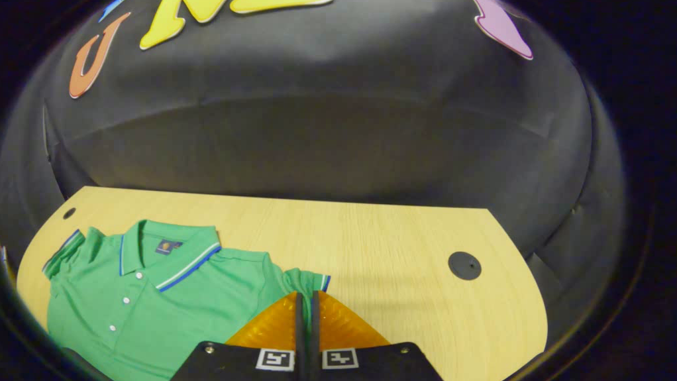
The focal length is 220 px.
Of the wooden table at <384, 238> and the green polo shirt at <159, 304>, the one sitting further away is the wooden table.
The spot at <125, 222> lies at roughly 0.228m from the camera.
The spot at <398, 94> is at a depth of 0.255m.
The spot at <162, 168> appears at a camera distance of 0.308m.
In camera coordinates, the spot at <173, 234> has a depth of 0.228m.
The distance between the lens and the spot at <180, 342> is 0.109m.
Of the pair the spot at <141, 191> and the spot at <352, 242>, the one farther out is the spot at <141, 191>.
